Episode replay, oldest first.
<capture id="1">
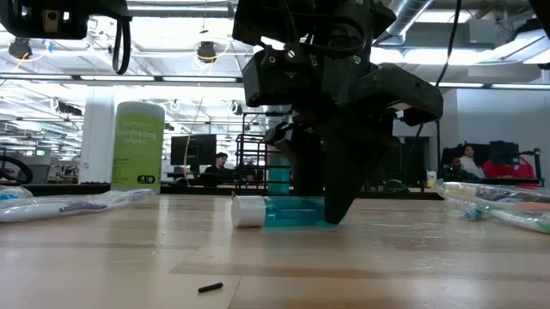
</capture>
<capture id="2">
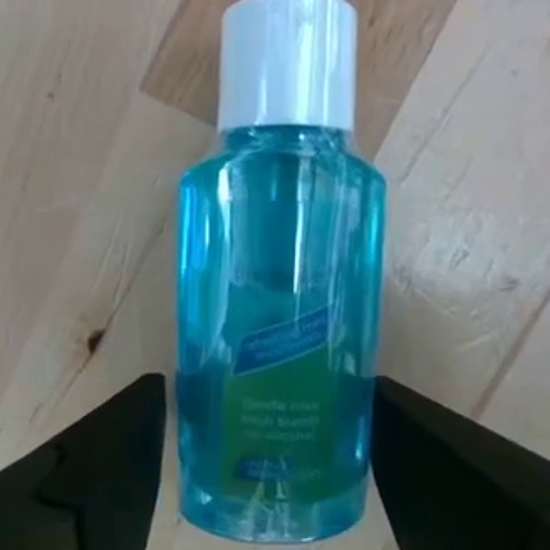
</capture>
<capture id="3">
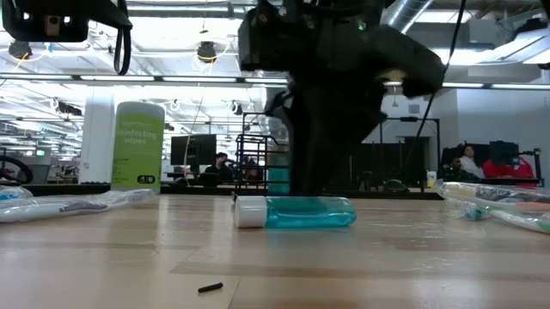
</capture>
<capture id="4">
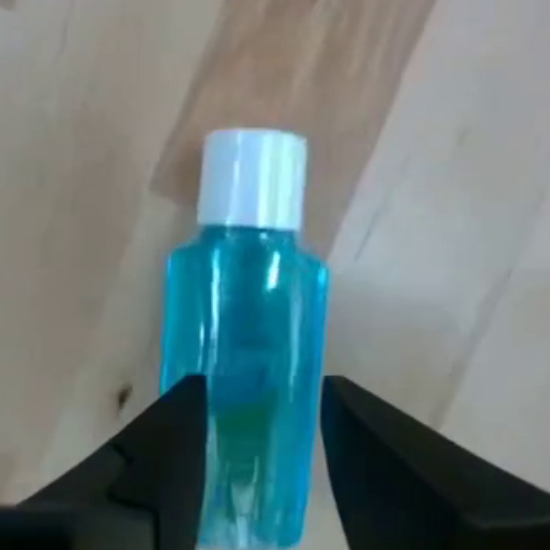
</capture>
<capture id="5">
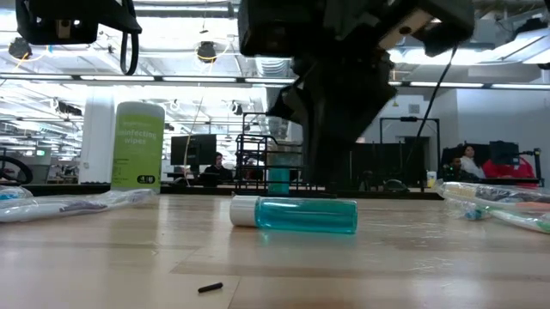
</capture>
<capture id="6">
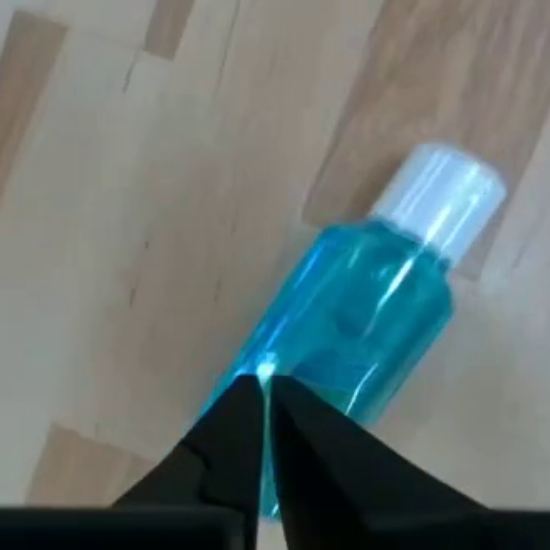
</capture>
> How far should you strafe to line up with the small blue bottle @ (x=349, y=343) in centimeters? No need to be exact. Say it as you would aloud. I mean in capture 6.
right: two centimetres
